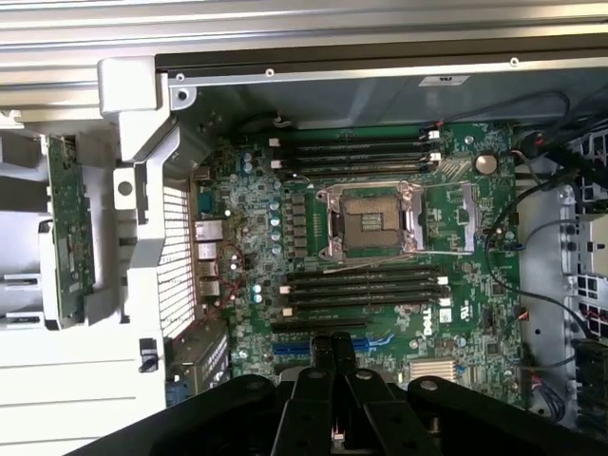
Comparing the pale rack at (85, 347) and the ram at (70, 229), the more distant object is the pale rack.
Comparing the spot at pixel (575, 57) and the motherboard at (455, 322), the more distant object is the motherboard at (455, 322).
Comparing the socket at (373, 220) and the spot at pixel (173, 65), the more distant object is the socket at (373, 220).
Comparing the spot at pixel (466, 118) and the spot at pixel (559, 59), the more distant object is the spot at pixel (466, 118).
Looking through the camera, the spot at pixel (451, 359) is about 14.2 inches away.
